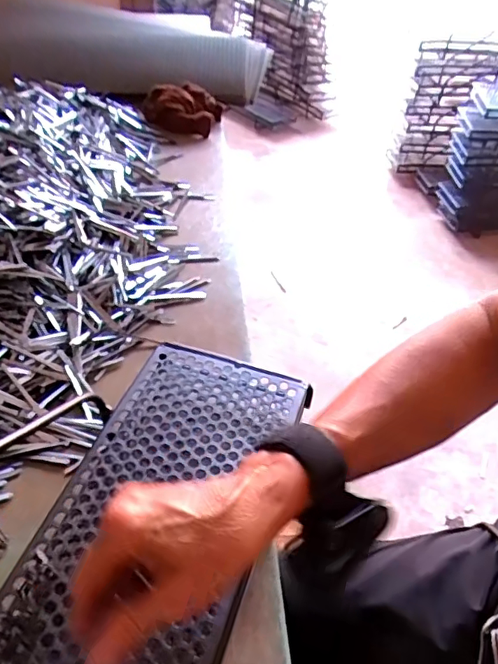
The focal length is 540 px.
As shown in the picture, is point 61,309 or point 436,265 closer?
point 61,309

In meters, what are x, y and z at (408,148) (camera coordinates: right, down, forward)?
(0.537, -0.617, 1.806)

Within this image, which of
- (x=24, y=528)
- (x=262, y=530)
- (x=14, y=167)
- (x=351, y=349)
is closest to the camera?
(x=262, y=530)

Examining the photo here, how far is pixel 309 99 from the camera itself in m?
1.966

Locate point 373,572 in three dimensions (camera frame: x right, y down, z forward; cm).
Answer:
(10.8, 20.9, 46.5)

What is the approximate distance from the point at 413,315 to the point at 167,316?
3.352 feet

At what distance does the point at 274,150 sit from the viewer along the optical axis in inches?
78.24

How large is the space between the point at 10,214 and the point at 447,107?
60.14 inches

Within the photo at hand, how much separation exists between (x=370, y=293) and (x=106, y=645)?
1318mm

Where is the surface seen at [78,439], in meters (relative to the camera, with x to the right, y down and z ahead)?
(-0.157, 0.100, 0.495)

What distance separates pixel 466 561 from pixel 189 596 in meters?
0.294

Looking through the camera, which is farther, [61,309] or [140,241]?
[140,241]

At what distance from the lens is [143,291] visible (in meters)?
0.623

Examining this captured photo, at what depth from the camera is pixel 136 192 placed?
2.469ft

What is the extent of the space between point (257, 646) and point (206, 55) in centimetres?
98.9

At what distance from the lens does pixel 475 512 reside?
1071 millimetres

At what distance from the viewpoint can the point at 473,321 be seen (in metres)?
0.348

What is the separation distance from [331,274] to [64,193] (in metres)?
0.988

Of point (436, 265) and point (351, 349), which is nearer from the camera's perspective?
point (351, 349)

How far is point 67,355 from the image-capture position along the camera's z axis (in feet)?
1.768

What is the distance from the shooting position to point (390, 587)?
0.450m

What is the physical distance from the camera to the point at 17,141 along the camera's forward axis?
0.720 meters

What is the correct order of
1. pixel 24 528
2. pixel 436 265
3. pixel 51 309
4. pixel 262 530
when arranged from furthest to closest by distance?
pixel 436 265, pixel 51 309, pixel 24 528, pixel 262 530
